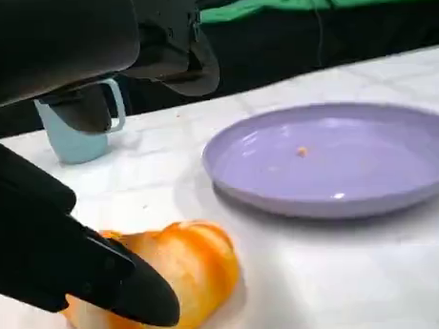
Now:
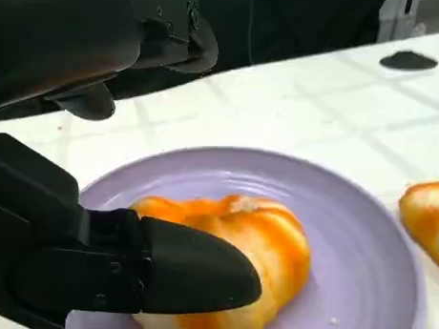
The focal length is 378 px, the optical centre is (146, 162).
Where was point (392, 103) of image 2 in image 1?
out of view
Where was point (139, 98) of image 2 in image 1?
[236, 94]
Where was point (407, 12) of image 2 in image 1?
out of view
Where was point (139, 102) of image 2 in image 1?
[237, 96]
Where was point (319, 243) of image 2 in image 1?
[400, 148]
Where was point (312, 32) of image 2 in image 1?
[378, 49]
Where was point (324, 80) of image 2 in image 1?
[393, 72]
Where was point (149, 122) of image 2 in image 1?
[249, 106]
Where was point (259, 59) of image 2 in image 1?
hidden
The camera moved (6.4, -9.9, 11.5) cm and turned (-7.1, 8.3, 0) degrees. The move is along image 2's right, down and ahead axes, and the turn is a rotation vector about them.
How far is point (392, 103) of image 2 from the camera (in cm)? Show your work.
Match in image 1: out of view, so can't triangulate
Depth ≈ 36.4 cm
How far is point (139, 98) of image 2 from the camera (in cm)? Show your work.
Match in image 1: (236, 94)
Lens distortion: small
Corrected for the turn = (236, 94) rotated by (7.1, -8.3, 0) degrees = (181, 46)
Disparity in y = 46 - 98 = -52 px
Pixels from centre = 46 - 162 = -116 px
Depth = (focal length · move down - pixels from centre · move ahead) / disparity = (378 · (-9.9) - (-116) · 11.5) / (-52) = (-3742.2 - (-1334)) / (-52) = -2408.2 / (-52) = 46.3 cm
